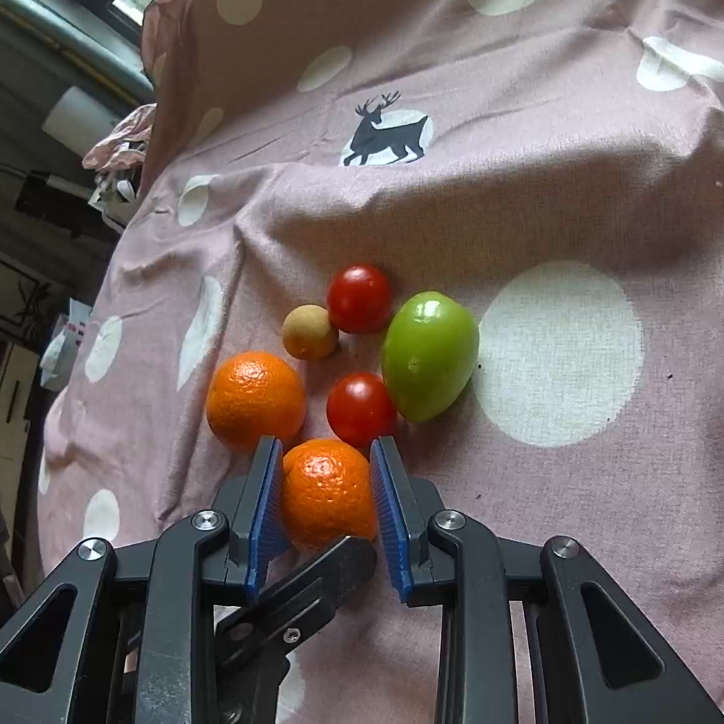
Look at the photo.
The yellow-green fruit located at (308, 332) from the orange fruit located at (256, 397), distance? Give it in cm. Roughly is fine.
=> 4 cm.
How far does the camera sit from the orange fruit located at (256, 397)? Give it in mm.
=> 155 mm.
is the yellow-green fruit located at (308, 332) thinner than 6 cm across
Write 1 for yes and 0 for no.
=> 1
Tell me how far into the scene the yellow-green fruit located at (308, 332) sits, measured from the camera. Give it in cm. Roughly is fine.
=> 17 cm.
